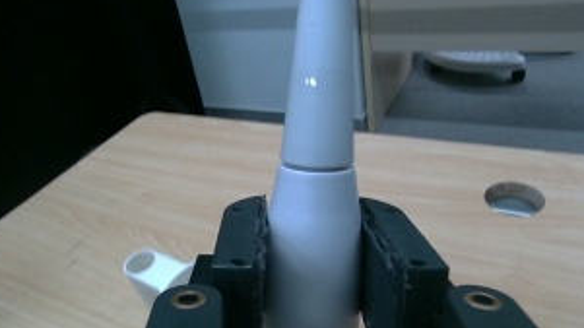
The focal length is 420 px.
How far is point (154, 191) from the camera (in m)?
0.510
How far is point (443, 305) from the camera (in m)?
0.073
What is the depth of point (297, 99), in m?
0.088
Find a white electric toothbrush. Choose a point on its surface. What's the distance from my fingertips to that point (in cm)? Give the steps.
Where the fingertips would meet: pixel (306, 230), depth ≈ 11.2 cm
White electric toothbrush: pixel (311, 292), depth ≈ 9.0 cm
Forward = object depth - fingertip depth = 9.0 - 11.2 = -2.2 cm
Right of the fingertips ≈ -0.1 cm
Down from the fingertips ≈ 1.2 cm
Straight-line distance = sqrt(forward^2 + right^2 + down^2) = sqrt((-2.2)^2 + (-0.1)^2 + 1.2^2) = 2.5 cm
